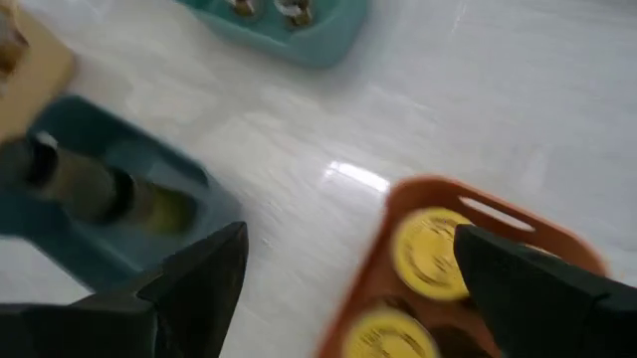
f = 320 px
[request] Suppose the picture is rotated 180 degrees. Which side of the gripper would the yellow-lidded jar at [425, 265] then be on, left or right?
A: right
B: left
[reply] B
[request] If the orange bin at [425, 192] were knocked straight sideways toward the closer of the photo's left and right edges, which edge would it head for, right or left?
A: left
B: right
[reply] B
